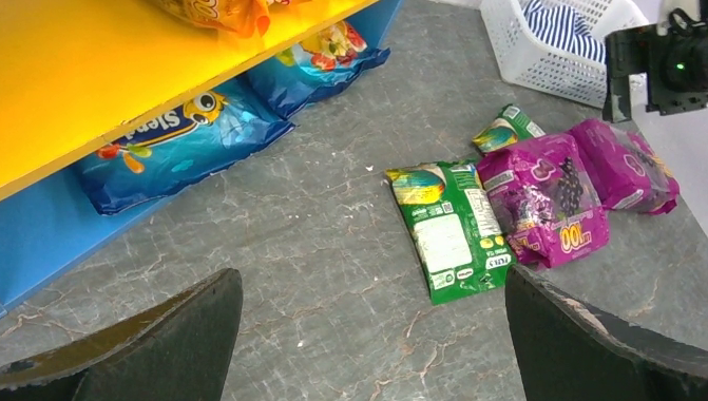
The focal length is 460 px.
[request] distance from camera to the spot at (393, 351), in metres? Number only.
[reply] 0.432
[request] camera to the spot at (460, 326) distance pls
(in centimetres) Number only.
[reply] 47.3
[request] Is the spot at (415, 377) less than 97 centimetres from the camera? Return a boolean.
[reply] true
